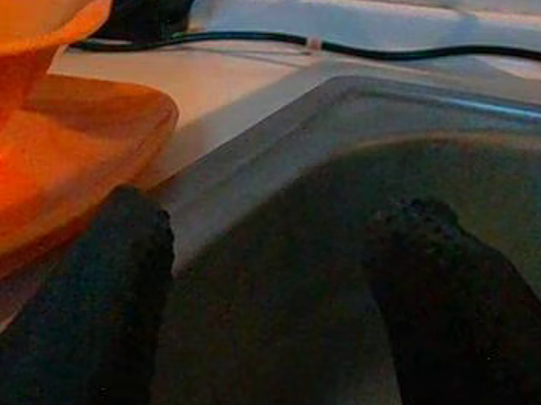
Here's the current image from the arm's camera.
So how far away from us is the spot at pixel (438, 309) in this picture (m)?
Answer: That's 0.081 m.
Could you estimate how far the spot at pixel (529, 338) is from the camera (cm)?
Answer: It's 7.0 cm away.
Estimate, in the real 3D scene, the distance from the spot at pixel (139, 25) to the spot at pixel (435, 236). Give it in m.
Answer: Roughly 0.372 m.
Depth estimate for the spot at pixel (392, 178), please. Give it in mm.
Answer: It's about 280 mm away.
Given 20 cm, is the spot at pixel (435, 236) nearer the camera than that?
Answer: Yep.
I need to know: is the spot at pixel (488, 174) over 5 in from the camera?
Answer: Yep.
